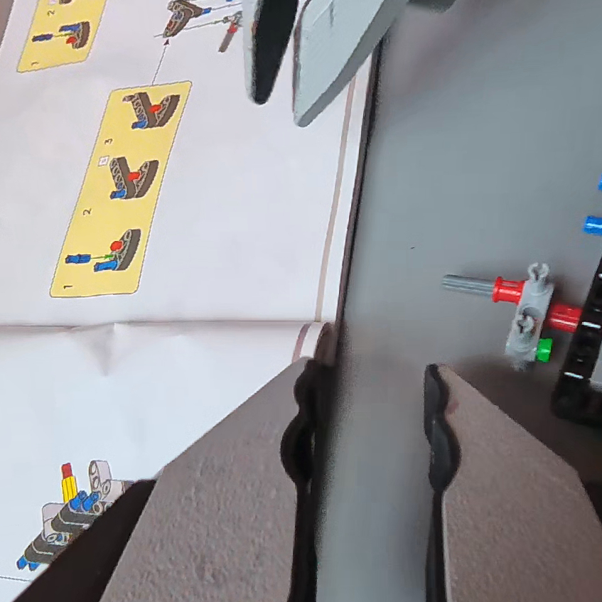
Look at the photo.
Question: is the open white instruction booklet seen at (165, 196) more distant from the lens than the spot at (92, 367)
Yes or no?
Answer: Yes

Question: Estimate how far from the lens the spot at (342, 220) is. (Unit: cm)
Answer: About 20.6 centimeters

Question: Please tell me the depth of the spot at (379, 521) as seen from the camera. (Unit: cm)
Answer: About 15.3 centimeters

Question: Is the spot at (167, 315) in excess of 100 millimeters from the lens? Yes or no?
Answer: Yes

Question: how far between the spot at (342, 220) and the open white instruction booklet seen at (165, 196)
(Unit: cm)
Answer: About 7.5 centimeters

